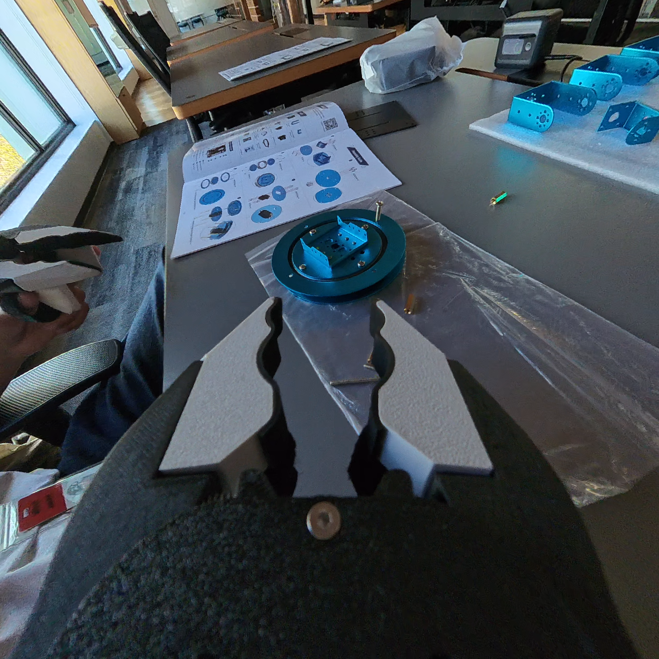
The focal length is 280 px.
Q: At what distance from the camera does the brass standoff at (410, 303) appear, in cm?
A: 21.3 cm
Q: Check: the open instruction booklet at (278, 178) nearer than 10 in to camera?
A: no
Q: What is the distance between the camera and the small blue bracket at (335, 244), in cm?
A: 25.0 cm
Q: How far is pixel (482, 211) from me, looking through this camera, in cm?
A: 26.9 cm
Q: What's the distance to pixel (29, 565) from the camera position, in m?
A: 0.209 m
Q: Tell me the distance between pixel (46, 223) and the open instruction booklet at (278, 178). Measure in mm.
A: 2559 mm
